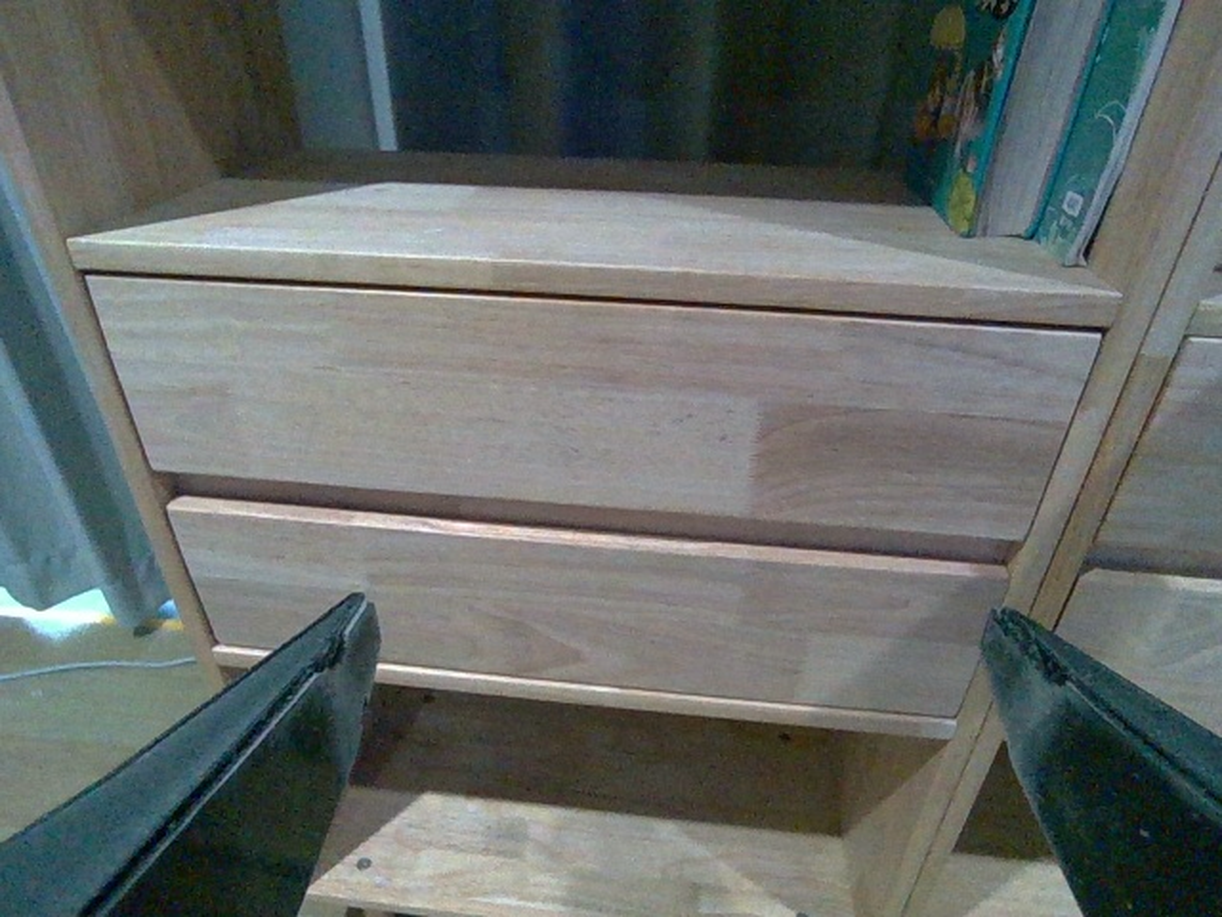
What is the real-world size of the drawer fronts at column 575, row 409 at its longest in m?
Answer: ~0.534 metres.
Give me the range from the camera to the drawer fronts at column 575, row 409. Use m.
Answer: ~0.422 metres.
